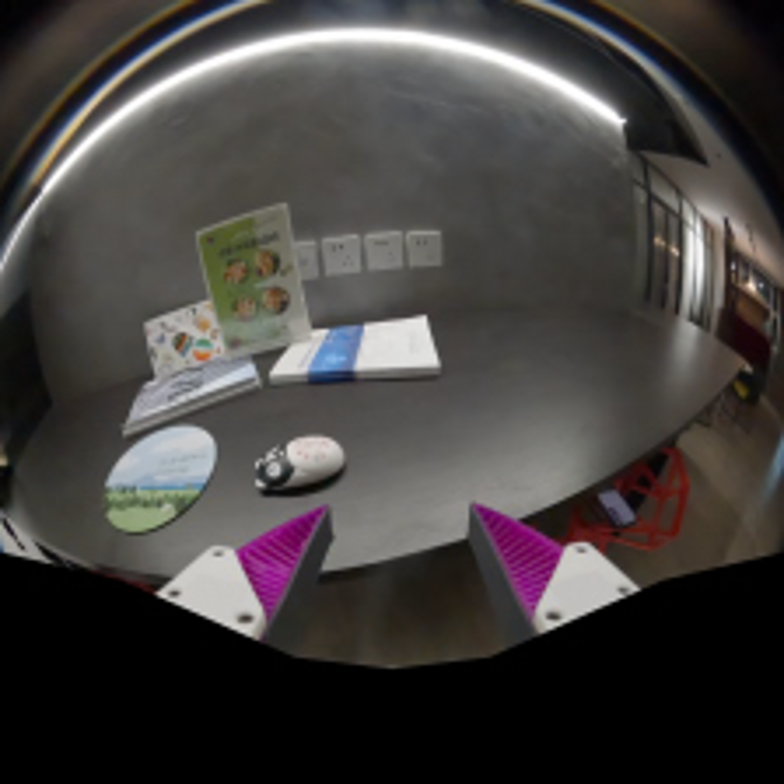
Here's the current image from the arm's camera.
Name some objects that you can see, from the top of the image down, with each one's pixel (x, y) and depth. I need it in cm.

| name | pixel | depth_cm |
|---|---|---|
| white wall socket | [425, 246] | 69.4 |
| white wall socket | [383, 250] | 67.7 |
| white wall socket | [306, 250] | 63.3 |
| white wall socket | [341, 253] | 65.7 |
| green menu sign | [250, 271] | 55.9 |
| white patterned card | [190, 337] | 61.4 |
| white paper stack | [404, 348] | 57.3 |
| white paper stack | [159, 400] | 48.0 |
| white computer mouse | [309, 460] | 30.1 |
| round landscape mouse pad | [162, 474] | 31.6 |

